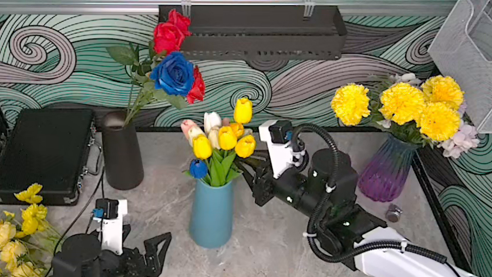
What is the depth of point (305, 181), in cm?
70.1
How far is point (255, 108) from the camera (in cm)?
123.1
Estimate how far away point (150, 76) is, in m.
0.72
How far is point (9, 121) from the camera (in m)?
1.26
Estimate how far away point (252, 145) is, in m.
0.73
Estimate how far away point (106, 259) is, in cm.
62.2
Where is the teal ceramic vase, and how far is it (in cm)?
(212, 204), 87.3 cm
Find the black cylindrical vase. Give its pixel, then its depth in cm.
(120, 138), 98.0 cm
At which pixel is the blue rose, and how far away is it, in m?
(174, 74), 0.704 m
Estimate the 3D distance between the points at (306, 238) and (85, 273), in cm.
33.4
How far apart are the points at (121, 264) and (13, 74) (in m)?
0.69
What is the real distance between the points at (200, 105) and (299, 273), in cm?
53.3
